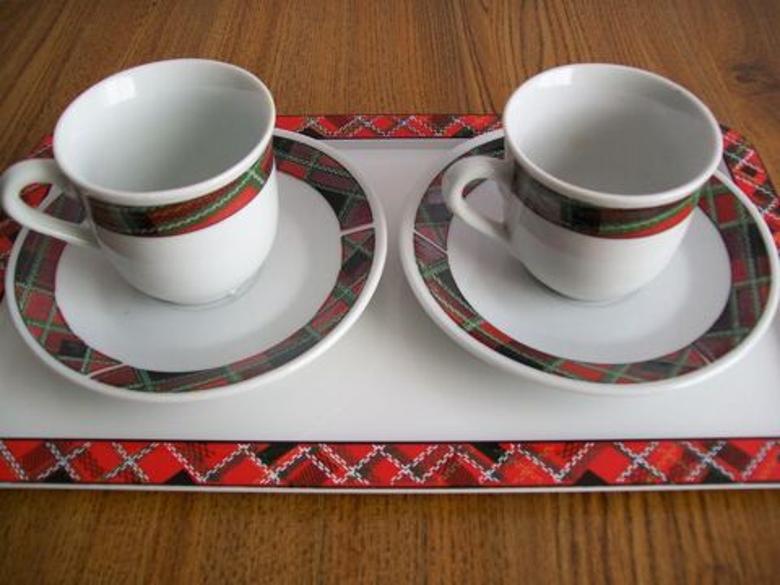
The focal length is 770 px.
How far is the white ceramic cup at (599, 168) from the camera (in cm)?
24.4
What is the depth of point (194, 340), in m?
0.258
